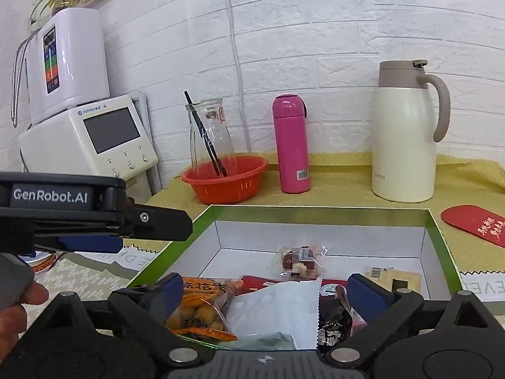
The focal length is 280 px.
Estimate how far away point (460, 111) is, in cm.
46.2
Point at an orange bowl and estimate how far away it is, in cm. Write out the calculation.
Pixel: (233, 189)
Edges: (193, 190), (262, 173)
Apparent size = √((262 − 193)² + (190 − 173)²) = 71 px
True size ≈ 14.3 cm
Distance = focal length × true size ÷ apparent size = 280 × 14.3 ÷ 71 = 56.4 cm
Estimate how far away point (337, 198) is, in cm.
52.7
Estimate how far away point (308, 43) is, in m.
0.51
